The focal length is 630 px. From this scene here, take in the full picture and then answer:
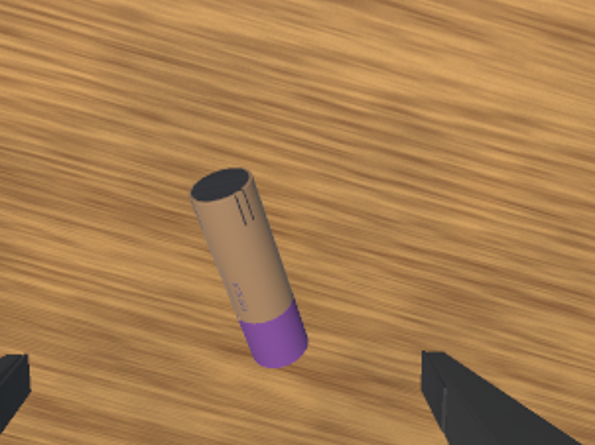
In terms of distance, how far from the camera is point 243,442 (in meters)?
0.278

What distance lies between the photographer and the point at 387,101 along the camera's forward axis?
18.6 cm

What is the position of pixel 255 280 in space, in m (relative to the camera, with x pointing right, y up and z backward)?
(-0.014, -0.018, -0.201)

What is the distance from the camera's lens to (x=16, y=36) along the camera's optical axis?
0.594ft

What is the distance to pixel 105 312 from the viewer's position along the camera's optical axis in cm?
24.1

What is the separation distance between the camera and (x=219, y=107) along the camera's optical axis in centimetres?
19.0

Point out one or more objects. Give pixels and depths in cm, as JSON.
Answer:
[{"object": "battery", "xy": [249, 264], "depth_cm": 19.8}]

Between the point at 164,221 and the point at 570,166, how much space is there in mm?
131

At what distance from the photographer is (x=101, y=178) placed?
207 millimetres

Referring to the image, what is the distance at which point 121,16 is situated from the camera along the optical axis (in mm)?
176

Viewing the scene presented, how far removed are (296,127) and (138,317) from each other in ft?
0.336

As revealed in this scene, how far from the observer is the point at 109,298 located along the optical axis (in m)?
0.237

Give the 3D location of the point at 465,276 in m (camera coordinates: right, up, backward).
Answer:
(0.057, -0.018, -0.221)

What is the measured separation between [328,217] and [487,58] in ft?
0.231
